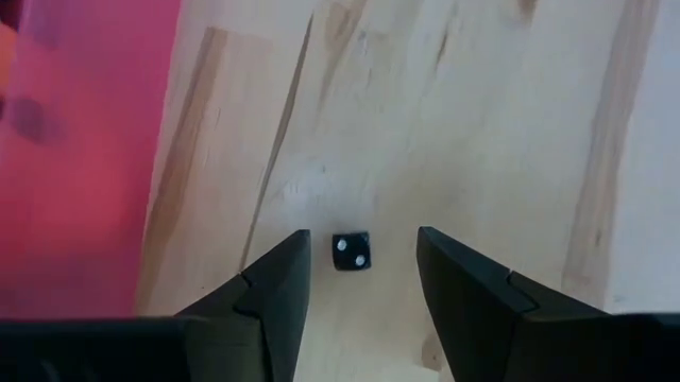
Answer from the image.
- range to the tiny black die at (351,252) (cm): 12.4
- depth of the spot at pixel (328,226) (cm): 13.9
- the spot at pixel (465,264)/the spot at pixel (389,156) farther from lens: spot at pixel (389,156)
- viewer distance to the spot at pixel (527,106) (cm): 13.5
